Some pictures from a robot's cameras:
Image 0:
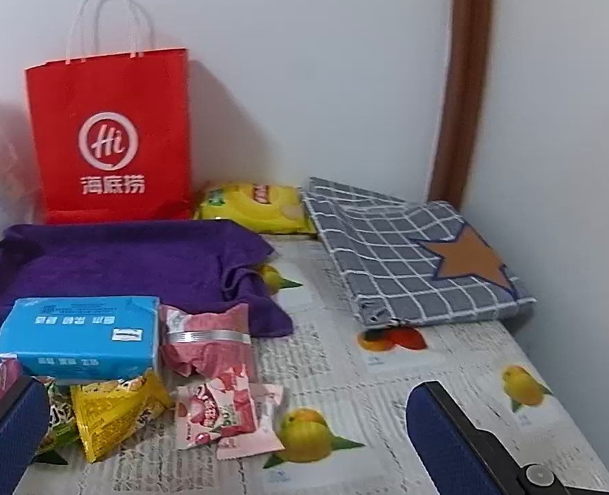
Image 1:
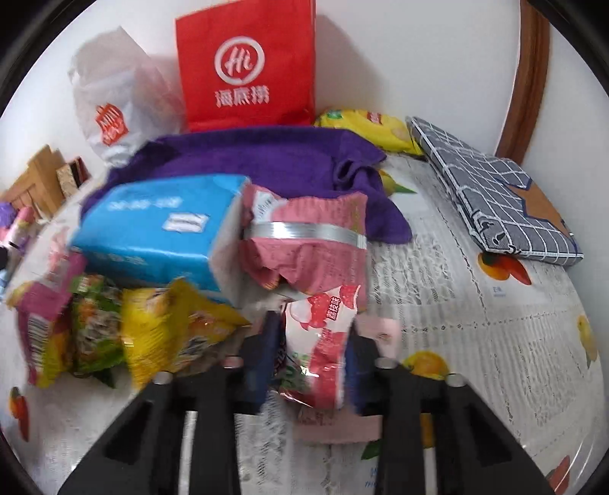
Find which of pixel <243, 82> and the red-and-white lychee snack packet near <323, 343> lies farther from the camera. pixel <243, 82>
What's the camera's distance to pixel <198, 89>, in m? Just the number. 0.286
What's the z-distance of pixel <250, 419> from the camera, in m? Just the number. 0.102
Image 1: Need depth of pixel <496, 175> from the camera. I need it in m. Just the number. 0.306
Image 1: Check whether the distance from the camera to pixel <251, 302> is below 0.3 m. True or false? True.
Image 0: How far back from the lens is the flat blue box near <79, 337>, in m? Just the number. 0.319
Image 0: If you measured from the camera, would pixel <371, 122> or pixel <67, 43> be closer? pixel <67, 43>
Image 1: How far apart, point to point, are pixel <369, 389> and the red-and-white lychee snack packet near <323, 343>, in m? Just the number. 0.034
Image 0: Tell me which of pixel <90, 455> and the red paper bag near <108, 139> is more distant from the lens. red paper bag near <108, 139>
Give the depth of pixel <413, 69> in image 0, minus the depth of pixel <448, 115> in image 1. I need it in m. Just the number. 0.306
